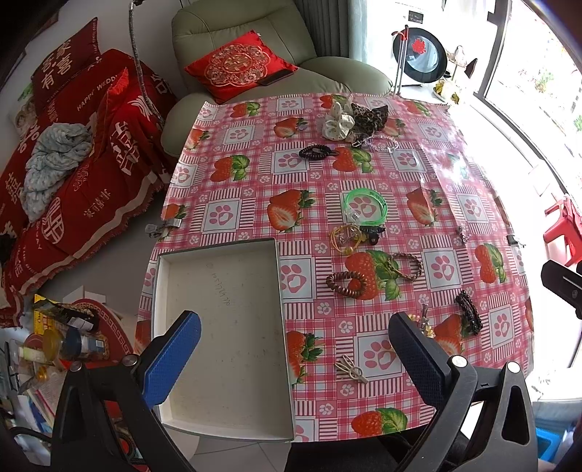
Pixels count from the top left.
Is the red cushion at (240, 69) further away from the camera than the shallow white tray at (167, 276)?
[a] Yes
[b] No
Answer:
a
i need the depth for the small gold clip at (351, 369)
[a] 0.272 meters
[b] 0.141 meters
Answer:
a
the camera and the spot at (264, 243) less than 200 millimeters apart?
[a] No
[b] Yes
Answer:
a
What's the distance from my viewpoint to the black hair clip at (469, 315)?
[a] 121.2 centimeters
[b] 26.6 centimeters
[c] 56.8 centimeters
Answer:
b
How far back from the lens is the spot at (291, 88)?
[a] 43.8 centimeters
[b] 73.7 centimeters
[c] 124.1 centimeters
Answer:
b
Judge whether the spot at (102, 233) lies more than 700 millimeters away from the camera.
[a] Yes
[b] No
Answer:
a
